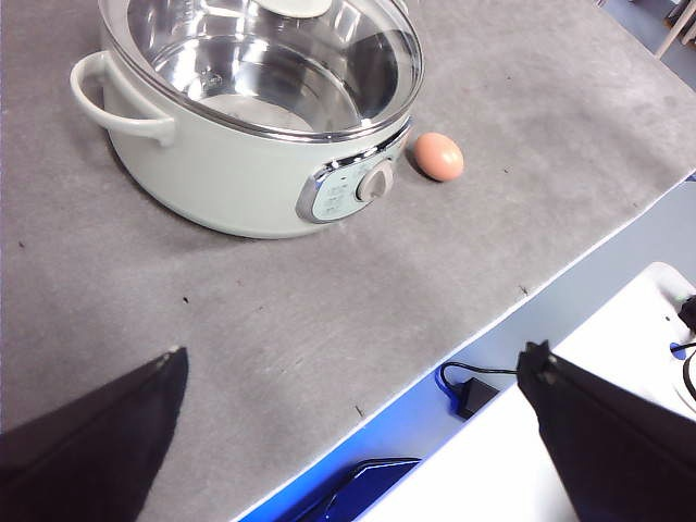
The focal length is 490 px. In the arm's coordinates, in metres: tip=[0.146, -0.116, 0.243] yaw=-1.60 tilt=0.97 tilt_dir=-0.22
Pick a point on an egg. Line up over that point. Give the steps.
Egg: at (438, 156)
Spot straight below the gripper: (255, 499)
Offset right in the picture ≈ 0.153 m
Offset up in the picture ≈ 0.336 m
Picture right, in the arm's axes = (cos(yaw), sin(yaw)) = (cos(-1.60), sin(-1.60)) = (-0.029, -1.000)
Picture up, in the arm's axes = (-sin(yaw), cos(yaw)) = (1.000, -0.029)
Move = offset right * picture right + offset up * picture up = 0.153 * (-0.029, -1.000) + 0.336 * (1.000, -0.029) = (0.332, -0.163) m
New position = tip + move = (0.146, -0.116) + (0.332, -0.163) = (0.478, -0.279) m
Distance to move = sqrt(0.332^2 + (-0.163)^2) = 0.370 m
Already lined up (within 0.02 m)? 0.370 >= 0.02, so no
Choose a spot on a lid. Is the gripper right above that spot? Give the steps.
Lid: at (272, 56)
Spot straight below the gripper: (255, 499)
Offset right in the picture ≈ -0.033 m, after correcting for the viewing angle (in raw pixels, the point is right of the landing spot)
Offset up in the picture ≈ 0.375 m
Picture right, in the arm's axes = (cos(yaw), sin(yaw)) = (cos(-1.60), sin(-1.60)) = (-0.029, -1.000)
Picture up, in the arm's axes = (-sin(yaw), cos(yaw)) = (1.000, -0.029)
Move = offset right * picture right + offset up * picture up = -0.033 * (-0.029, -1.000) + 0.375 * (1.000, -0.029) = (0.376, 0.022) m
New position = tip + move = (0.146, -0.116) + (0.376, 0.022) = (0.522, -0.094) m
Distance to move = sqrt(0.376^2 + 0.022^2) = 0.377 m
Lined up (within 0.02 m)? 0.377 >= 0.02, so no
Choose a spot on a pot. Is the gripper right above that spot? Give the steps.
Pot: at (218, 162)
Spot straight below the gripper: (255, 499)
Offset right in the picture ≈ -0.059 m
Offset up in the picture ≈ 0.189 m
Picture right, in the arm's axes = (cos(yaw), sin(yaw)) = (cos(-1.60), sin(-1.60)) = (-0.029, -1.000)
Picture up, in the arm's axes = (-sin(yaw), cos(yaw)) = (1.000, -0.029)
Move = offset right * picture right + offset up * picture up = -0.059 * (-0.029, -1.000) + 0.189 * (1.000, -0.029) = (0.191, 0.054) m
New position = tip + move = (0.146, -0.116) + (0.191, 0.054) = (0.337, -0.062) m
Distance to move = sqrt(0.191^2 + 0.054^2) = 0.198 m
Lined up (within 0.02 m)? 0.198 >= 0.02, so no
